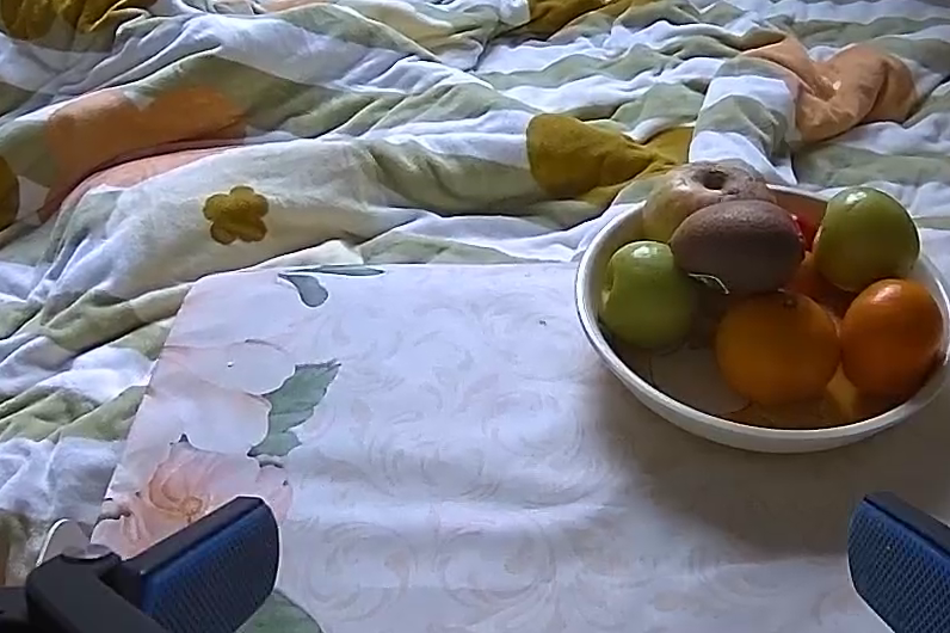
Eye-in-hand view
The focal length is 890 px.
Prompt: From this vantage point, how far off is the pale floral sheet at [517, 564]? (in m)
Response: about 0.361 m

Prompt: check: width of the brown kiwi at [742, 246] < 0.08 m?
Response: yes

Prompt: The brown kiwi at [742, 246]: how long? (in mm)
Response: about 61 mm

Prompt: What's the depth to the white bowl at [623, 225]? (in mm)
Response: about 482 mm

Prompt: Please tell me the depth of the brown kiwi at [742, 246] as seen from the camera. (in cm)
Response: about 39.4 cm

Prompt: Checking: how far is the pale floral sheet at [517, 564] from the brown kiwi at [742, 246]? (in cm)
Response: about 17.0 cm

